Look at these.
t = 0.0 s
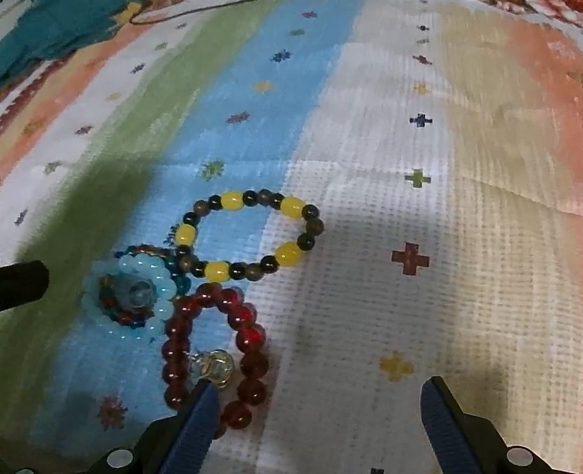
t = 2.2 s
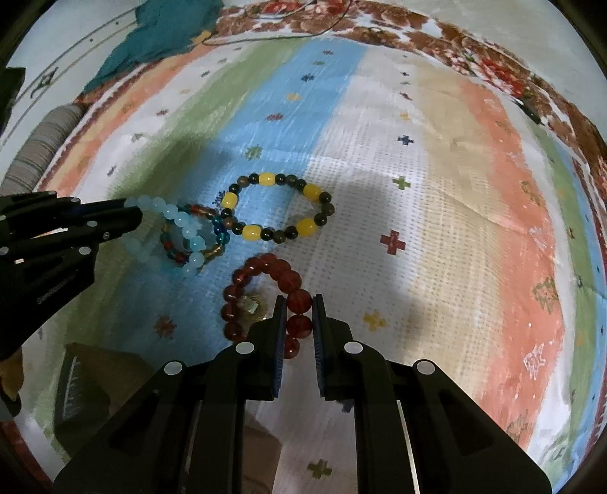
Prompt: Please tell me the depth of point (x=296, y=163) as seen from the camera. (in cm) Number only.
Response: 19.9

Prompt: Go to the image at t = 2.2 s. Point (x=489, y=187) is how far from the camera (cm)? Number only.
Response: 18.5

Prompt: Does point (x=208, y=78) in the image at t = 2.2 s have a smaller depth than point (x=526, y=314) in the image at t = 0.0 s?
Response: No

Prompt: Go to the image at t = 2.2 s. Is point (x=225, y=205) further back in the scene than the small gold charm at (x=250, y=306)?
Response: Yes

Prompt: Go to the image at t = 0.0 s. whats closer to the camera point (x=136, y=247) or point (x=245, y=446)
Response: point (x=245, y=446)

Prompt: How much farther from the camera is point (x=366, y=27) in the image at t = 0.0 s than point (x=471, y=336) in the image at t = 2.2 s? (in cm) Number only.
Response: 24.1

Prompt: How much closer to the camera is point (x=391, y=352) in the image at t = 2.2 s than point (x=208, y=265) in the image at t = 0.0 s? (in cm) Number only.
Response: 7.0

